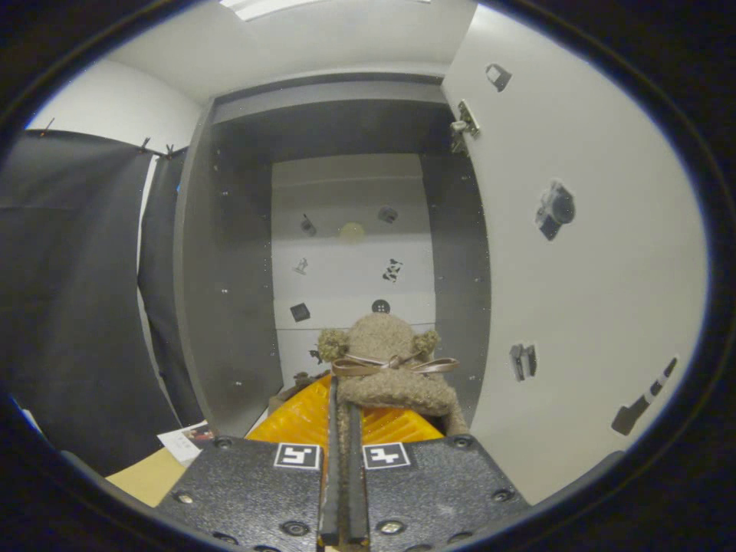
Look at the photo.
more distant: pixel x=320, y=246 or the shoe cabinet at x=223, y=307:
pixel x=320, y=246
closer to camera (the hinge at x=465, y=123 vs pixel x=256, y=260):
the hinge at x=465, y=123
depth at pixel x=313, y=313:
0.504 m
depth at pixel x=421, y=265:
0.515 m
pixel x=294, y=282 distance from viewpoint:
0.507 m
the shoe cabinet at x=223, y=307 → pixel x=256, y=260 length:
0.150 m
